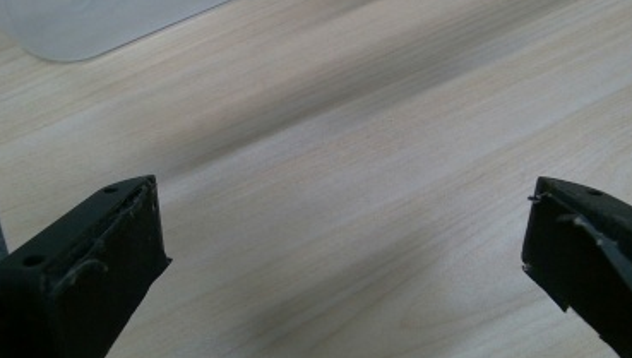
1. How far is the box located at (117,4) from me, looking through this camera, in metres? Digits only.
0.149
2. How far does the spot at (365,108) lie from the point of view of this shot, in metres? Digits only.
0.144
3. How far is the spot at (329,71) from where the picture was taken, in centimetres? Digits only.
14.7
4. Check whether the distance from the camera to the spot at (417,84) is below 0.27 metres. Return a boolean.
True
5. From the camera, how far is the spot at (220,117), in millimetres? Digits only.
142
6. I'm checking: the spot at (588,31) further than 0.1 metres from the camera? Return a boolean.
True
